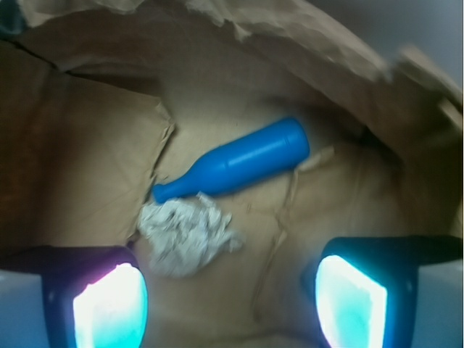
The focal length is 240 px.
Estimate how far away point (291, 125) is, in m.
0.155
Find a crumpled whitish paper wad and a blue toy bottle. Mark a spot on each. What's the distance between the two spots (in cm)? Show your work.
Crumpled whitish paper wad: at (187, 233), depth: about 15.3 cm
Blue toy bottle: at (235, 164), depth: about 15.8 cm
Offset in the image plane: about 5.5 cm
Depth offset = 15.8 - 15.3 = 0.5 cm
Distance = sqrt(offset in the image plane^2 + depth offset^2) = sqrt(5.5^2 + 0.5^2) = 5.5 cm
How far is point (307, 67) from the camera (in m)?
0.125
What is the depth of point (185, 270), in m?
0.157
